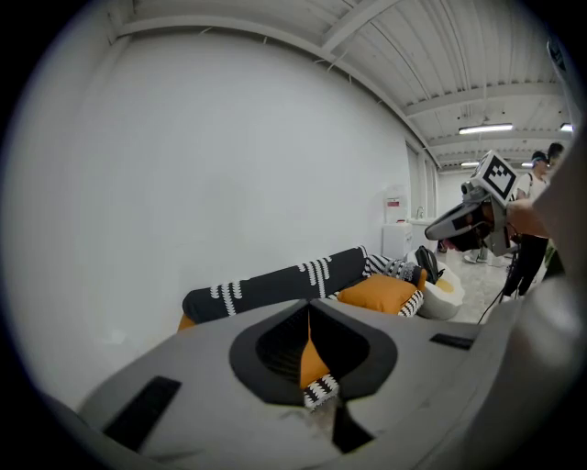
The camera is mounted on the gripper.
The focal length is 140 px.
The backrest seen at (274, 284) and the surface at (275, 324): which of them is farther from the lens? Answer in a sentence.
As for the backrest seen at (274, 284) and the surface at (275, 324), the farther away is the backrest seen at (274, 284).
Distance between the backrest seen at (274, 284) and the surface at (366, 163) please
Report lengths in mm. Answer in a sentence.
The backrest seen at (274, 284) and the surface at (366, 163) sit about 1458 millimetres from each other.
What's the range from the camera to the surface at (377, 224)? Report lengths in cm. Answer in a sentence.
In this image, the depth of the surface at (377, 224) is roughly 149.2 centimetres.
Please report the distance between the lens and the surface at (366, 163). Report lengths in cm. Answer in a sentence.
Along the camera's viewing axis, the surface at (366, 163) is 131.7 centimetres out.
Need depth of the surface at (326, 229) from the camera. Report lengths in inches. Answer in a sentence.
The camera is separated from the surface at (326, 229) by 43.3 inches.
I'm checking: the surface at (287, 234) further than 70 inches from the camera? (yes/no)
No.
